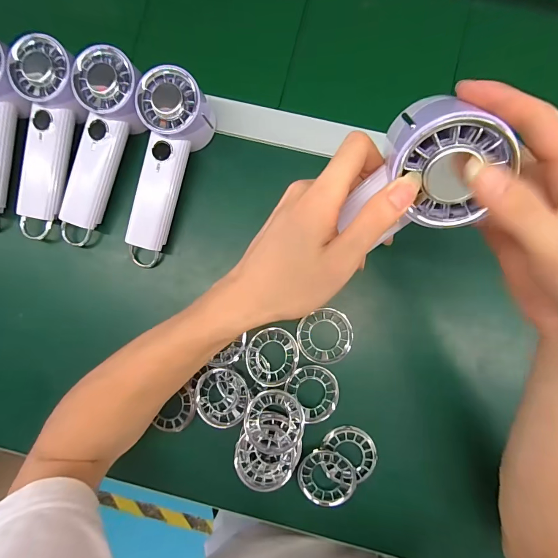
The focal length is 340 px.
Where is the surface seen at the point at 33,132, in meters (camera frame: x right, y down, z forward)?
(-0.259, -0.155, 0.355)

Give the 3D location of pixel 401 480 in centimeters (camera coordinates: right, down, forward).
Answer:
(13.8, 22.7, 37.9)

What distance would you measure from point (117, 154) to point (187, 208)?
93 millimetres

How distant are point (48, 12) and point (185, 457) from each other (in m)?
1.12

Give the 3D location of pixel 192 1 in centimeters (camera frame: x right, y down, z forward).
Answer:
(-10.3, -33.1, 40.1)

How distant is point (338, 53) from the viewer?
1.365 feet

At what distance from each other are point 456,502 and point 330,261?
1.078ft

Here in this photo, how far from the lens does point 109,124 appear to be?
0.35 m

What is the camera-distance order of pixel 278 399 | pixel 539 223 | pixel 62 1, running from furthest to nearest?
1. pixel 62 1
2. pixel 278 399
3. pixel 539 223

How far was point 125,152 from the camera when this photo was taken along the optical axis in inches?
14.75

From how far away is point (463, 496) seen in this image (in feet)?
1.15

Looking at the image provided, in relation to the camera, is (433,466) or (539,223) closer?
(539,223)

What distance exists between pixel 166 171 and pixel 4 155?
7.57 inches

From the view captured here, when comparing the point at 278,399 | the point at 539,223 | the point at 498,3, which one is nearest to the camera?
the point at 539,223

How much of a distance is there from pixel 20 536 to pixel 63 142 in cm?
34.9

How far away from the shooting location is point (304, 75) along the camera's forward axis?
0.42 meters

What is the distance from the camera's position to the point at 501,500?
29.8 centimetres

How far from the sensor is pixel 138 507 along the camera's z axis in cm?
105.8

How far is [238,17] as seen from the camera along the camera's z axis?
0.41 metres

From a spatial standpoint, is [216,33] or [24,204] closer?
[24,204]

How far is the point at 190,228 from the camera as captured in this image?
0.37 metres

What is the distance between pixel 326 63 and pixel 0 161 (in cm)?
39.4

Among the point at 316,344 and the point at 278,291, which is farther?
the point at 316,344
